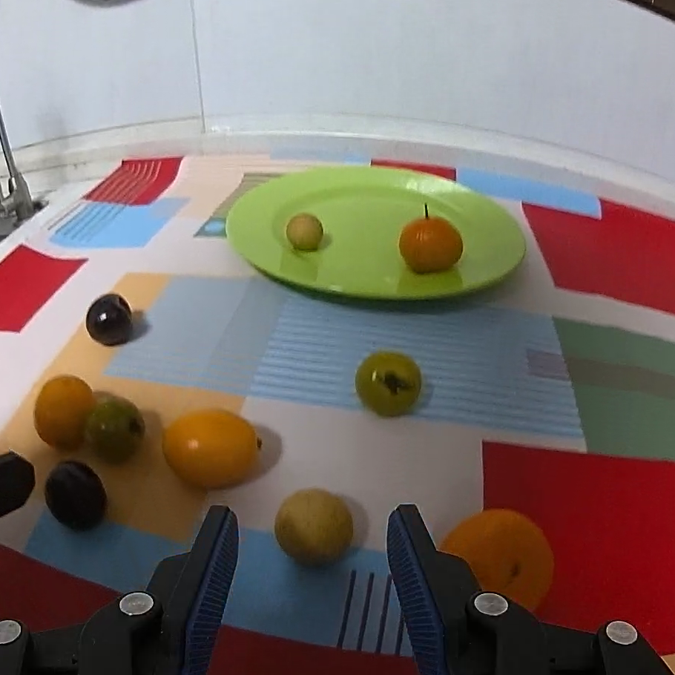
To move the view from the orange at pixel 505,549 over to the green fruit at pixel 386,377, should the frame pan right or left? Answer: Left.
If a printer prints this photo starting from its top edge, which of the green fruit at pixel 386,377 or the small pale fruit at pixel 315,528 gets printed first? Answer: The green fruit.
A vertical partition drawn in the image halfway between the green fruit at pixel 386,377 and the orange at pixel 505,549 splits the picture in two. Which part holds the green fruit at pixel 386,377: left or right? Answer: Left.
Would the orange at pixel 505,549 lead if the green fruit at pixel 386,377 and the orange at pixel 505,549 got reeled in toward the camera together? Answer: Yes.
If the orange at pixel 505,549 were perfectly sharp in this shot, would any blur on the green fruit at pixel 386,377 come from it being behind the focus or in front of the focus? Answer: Behind the focus.
